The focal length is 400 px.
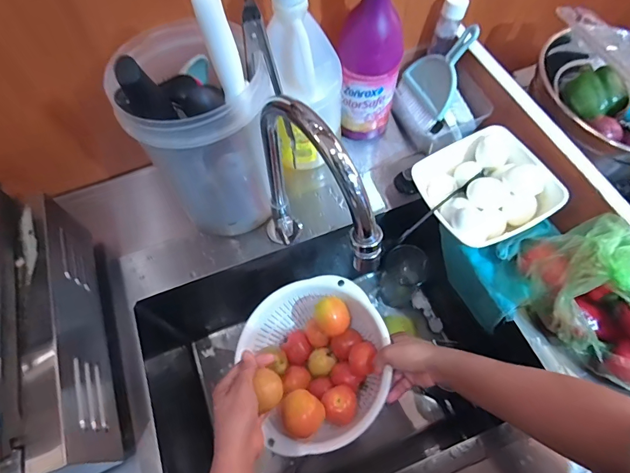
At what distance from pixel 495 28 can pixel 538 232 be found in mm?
381

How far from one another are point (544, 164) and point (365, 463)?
22.25 inches

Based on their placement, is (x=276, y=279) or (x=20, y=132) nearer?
(x=20, y=132)

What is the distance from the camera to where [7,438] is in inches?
13.06

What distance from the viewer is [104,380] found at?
0.453 meters

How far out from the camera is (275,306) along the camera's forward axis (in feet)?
2.087

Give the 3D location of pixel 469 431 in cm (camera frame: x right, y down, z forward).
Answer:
(26.1, 32.9, 67.5)

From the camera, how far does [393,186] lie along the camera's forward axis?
606mm

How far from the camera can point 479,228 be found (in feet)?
1.629

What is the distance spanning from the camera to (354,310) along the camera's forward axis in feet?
1.949

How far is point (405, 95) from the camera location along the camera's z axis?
2.125 ft

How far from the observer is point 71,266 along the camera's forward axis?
18.69 inches

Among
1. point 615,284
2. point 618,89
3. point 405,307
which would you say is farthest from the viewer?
point 405,307

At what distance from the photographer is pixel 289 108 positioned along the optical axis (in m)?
0.304

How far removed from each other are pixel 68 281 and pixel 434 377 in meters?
0.443

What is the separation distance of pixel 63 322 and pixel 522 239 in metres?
0.550

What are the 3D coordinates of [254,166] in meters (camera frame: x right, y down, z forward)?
(-0.075, -0.086, 0.488)

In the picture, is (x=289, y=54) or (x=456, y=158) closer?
(x=289, y=54)

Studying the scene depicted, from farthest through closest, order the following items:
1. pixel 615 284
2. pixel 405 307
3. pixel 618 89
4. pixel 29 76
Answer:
pixel 405 307
pixel 618 89
pixel 29 76
pixel 615 284

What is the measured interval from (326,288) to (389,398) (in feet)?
0.592

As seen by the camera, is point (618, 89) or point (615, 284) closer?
point (615, 284)

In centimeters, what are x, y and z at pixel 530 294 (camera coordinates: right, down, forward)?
(27.4, 7.3, 50.6)

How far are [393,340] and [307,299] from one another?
0.513ft
